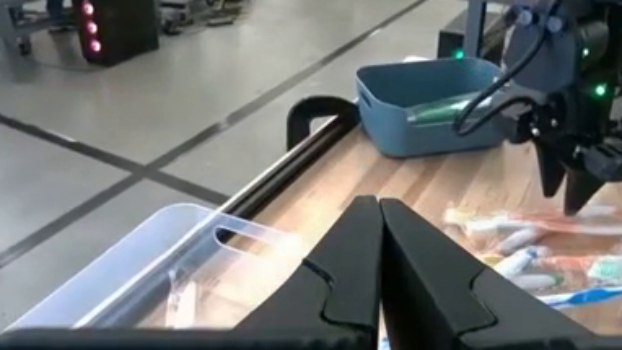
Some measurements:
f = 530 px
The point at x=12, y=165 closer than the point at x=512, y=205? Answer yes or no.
no
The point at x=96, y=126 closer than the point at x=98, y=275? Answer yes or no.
no
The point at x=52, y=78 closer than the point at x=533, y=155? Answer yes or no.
no
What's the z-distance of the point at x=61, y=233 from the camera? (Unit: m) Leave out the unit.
2.0
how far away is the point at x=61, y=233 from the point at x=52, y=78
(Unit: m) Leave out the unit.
1.7
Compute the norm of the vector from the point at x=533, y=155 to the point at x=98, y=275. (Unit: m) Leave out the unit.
0.5
